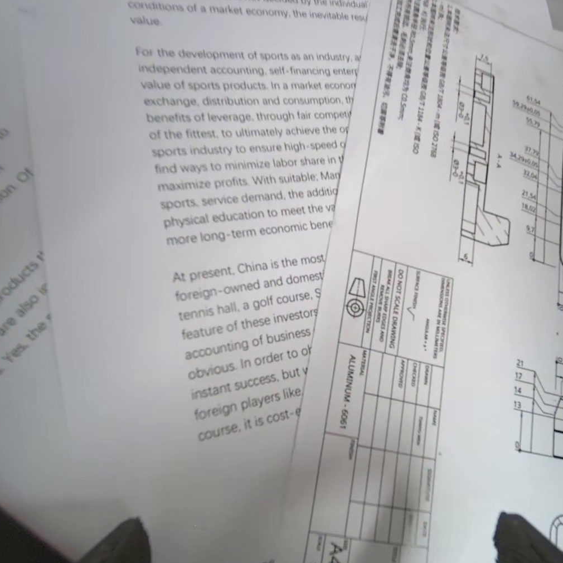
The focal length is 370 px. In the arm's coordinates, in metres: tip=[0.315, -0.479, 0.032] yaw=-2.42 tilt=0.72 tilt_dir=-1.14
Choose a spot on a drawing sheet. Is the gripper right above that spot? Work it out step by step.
Drawing sheet: pixel (540, 319)
Spot straight below the gripper: (305, 526)
Gap right in the picture ≈ 0.090 m
Gap up in the picture ≈ 0.063 m
Picture right, in the arm's axes = (cos(yaw), sin(yaw)) = (cos(-2.42), sin(-2.42)) = (-0.751, -0.661)
Picture up, in the arm's axes = (-sin(yaw), cos(yaw)) = (0.661, -0.751)
Move = gap right · picture right + gap up · picture up = 0.090 · (-0.751, -0.661) + 0.063 · (0.661, -0.751) = (-0.026, -0.107) m
Target = tip + move = (0.315, -0.479) + (-0.026, -0.107) = (0.289, -0.586) m
Distance to move = √((-0.026)² + (-0.107)²) = 0.110 m
Lined up (within 0.02 m)? 0.110 ≥ 0.02, so no
